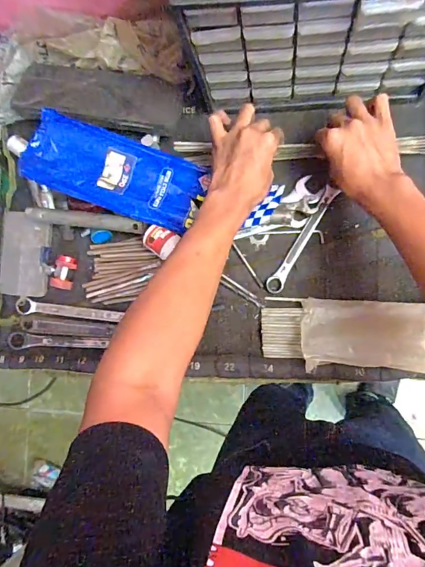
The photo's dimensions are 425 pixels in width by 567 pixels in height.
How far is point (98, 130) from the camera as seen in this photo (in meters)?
0.545

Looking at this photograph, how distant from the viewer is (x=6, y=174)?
1.902ft

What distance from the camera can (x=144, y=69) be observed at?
0.544 m

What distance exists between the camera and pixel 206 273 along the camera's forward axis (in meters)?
0.389

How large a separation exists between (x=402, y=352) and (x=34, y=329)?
521mm

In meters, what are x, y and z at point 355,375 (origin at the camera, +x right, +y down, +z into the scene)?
(0.189, 0.122, 0.497)

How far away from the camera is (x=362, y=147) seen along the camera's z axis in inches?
16.69

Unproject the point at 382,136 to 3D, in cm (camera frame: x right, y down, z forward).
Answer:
(19.4, -16.8, 42.9)

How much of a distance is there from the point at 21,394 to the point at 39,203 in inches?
40.55

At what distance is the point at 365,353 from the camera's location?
47.0cm

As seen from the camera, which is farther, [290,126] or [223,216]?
[290,126]

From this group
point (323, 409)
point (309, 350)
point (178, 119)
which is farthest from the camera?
point (323, 409)

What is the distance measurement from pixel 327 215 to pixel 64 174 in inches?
14.47

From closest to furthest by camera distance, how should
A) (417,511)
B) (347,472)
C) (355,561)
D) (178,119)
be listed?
(355,561) < (417,511) < (347,472) < (178,119)

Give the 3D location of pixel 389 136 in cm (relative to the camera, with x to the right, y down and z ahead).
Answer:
(20.3, -16.9, 43.2)

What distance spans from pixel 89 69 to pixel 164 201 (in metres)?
0.242

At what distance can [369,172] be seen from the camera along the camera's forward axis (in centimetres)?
42.2

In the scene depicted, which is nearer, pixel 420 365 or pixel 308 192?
pixel 420 365

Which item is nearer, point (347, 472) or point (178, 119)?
point (347, 472)

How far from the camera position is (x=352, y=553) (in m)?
0.232

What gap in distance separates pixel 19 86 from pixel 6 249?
0.241m

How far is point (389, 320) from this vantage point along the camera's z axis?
472 mm

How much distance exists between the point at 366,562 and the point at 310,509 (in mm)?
59
